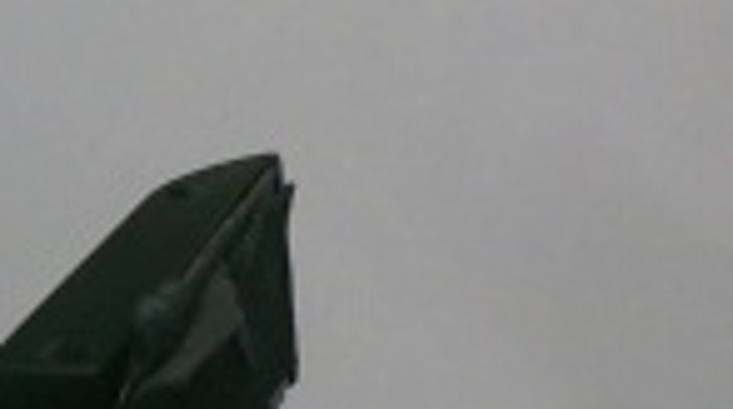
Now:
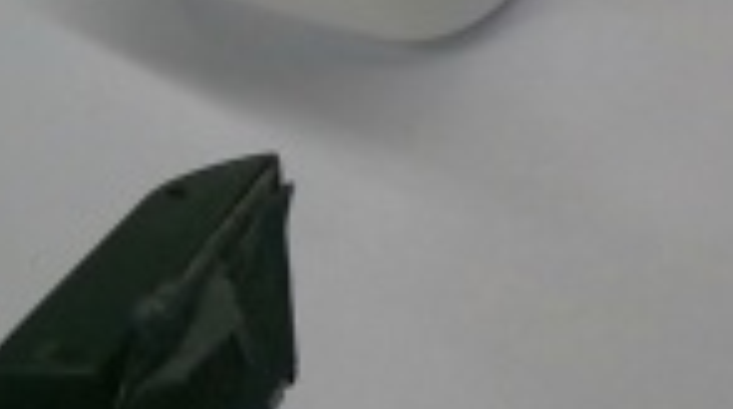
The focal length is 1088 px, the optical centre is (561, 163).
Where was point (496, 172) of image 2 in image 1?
[628, 187]
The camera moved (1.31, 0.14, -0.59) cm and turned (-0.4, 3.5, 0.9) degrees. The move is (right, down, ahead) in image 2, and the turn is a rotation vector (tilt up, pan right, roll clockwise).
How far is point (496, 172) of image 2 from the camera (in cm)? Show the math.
In image 1: (628, 187)
Lens distortion: small
Corrected for the turn = (628, 187) rotated by (0.4, -3.5, -0.9) degrees = (562, 179)
Parallax in x = 562 - 496 = 66 px
Pixels from centre = 562 - 561 = 1 px
Depth = (focal length * move right - pixels from centre * move ahead) / parallax = (1088 * 1.31 - 1 * (-0.59)) / 66 = (1425.28 - (-0.59)) / 66 = 1425.87 / 66 = 21.6 cm
